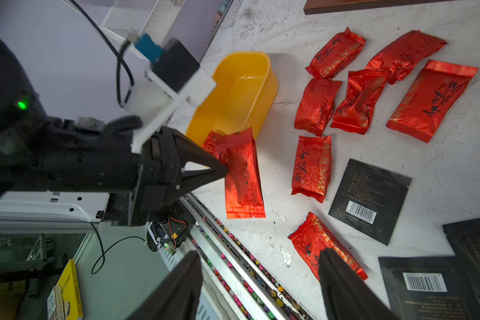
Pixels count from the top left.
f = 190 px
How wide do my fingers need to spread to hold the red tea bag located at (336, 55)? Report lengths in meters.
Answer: I'd say 0.058 m.
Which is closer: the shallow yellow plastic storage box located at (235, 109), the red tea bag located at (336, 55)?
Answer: Looks like the red tea bag.
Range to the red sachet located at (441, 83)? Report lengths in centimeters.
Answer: I'd estimate 24.7 cm.
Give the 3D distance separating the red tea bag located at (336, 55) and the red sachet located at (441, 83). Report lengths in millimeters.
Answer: My estimate is 155 mm.
